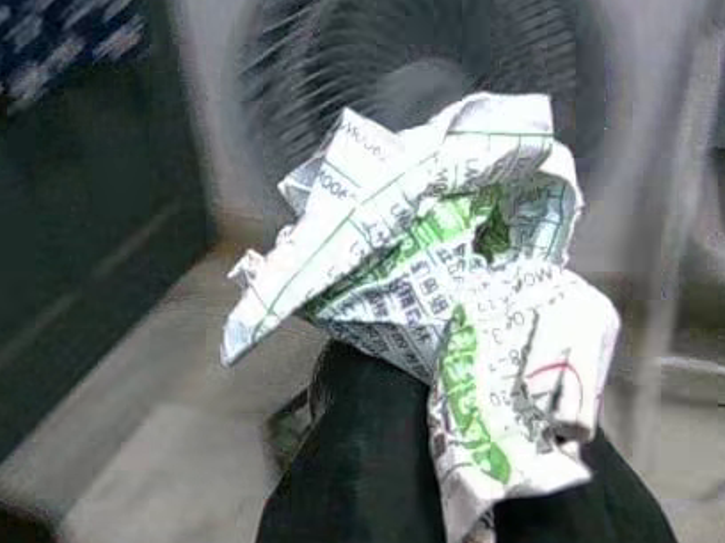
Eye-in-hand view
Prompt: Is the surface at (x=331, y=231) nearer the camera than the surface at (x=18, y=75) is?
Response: yep

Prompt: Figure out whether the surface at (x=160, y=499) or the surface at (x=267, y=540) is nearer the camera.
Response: the surface at (x=267, y=540)

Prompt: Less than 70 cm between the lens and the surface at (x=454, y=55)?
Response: yep

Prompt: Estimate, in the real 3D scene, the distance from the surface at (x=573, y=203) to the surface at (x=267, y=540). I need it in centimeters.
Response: ~4.6 cm

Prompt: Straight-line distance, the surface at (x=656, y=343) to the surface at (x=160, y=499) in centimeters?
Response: ~72.0 cm

